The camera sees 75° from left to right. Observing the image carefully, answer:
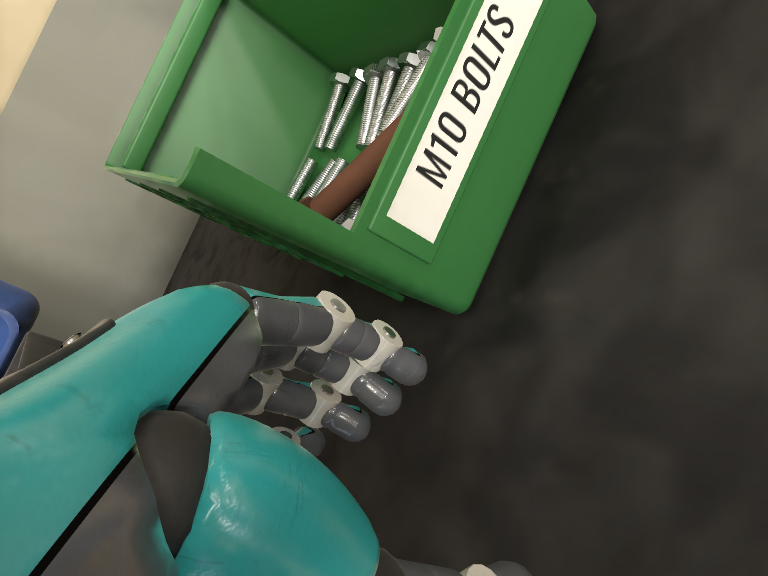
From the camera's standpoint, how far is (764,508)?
11.9cm

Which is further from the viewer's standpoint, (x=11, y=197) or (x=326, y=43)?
(x=11, y=197)

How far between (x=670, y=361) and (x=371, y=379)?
8.8 centimetres

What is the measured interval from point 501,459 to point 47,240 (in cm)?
52.1

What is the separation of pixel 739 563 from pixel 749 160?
4.36 inches

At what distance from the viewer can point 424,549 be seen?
186mm

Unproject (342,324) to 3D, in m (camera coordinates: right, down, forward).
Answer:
(-0.009, 0.008, 0.112)

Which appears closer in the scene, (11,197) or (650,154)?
(650,154)

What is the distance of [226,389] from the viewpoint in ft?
0.223

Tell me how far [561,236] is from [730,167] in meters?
0.056

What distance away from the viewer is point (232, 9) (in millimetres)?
345

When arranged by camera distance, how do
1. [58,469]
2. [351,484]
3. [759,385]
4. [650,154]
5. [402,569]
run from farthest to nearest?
[351,484] > [650,154] > [759,385] > [402,569] > [58,469]

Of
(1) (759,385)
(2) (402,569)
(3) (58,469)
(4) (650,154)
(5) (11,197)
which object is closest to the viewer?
(3) (58,469)

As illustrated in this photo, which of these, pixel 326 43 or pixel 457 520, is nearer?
pixel 457 520

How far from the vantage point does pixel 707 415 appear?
134mm

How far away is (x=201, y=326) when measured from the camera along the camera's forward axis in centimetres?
7.2

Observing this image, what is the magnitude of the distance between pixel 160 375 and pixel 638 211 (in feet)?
0.533

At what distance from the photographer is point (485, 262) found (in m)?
0.209

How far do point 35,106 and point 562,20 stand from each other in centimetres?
49.9

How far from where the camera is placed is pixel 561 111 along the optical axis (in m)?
0.215

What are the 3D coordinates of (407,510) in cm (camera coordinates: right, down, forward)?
(0.9, 8.8, 19.9)

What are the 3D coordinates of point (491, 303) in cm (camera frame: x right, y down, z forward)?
(4.4, 0.6, 20.5)

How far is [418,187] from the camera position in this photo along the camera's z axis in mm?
179
